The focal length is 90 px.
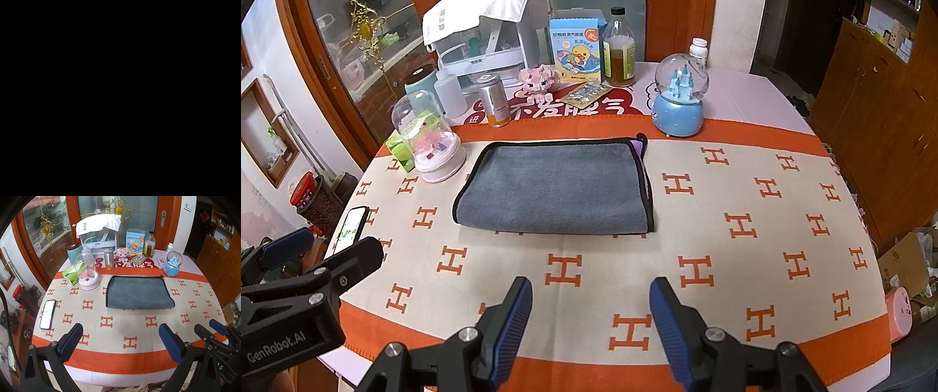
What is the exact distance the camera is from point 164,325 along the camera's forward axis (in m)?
0.101

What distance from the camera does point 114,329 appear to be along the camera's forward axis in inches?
12.81

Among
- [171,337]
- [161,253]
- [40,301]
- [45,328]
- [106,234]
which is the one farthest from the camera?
[40,301]

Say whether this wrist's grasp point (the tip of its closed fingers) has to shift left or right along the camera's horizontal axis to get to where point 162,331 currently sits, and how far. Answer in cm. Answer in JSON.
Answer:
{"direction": "right", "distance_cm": 5.3}

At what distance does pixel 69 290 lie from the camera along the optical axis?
0.433 m

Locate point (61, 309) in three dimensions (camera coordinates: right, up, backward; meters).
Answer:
(-0.269, -0.051, -0.371)

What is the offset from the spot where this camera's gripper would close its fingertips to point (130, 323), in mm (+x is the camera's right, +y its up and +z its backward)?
(40, -60, -208)

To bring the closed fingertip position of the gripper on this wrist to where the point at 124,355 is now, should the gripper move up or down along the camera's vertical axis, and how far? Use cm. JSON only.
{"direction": "down", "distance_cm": 15.8}

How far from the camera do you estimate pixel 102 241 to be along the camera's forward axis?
517 millimetres

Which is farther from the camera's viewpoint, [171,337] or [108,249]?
[108,249]

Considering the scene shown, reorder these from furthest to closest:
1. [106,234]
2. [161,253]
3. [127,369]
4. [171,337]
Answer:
[161,253], [106,234], [127,369], [171,337]

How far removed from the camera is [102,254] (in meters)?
0.627

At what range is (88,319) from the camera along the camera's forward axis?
346 millimetres

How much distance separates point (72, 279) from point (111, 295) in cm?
22.8

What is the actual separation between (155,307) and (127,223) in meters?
0.670

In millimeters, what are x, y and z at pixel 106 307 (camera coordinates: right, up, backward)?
(-57, -39, -377)

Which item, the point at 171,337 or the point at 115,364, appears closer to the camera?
the point at 171,337

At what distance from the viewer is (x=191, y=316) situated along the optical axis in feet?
1.112

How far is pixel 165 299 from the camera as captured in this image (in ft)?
1.237

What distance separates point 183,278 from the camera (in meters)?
0.485

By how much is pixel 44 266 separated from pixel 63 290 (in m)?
0.896

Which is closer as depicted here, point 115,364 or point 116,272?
point 115,364

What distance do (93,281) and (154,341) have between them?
0.355 m

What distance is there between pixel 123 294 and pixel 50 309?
1.200 ft

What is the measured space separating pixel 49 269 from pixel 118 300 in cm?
117.9

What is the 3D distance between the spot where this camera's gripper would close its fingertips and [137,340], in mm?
214

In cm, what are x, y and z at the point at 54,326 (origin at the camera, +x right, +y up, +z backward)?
(-29.0, -12.6, -32.0)
